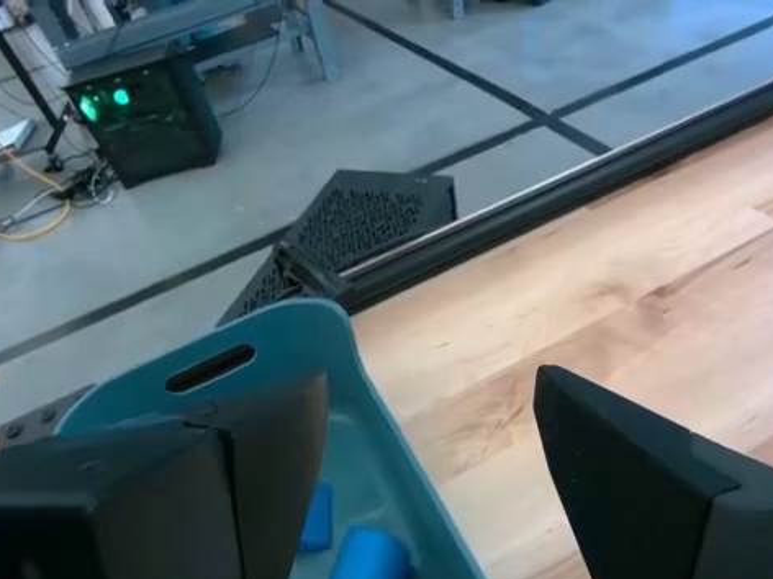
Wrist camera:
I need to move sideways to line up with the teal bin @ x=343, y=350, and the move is 3 cm to the left.
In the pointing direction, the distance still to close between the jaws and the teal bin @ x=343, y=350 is 15 cm.
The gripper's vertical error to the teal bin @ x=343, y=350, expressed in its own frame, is 6 cm down.
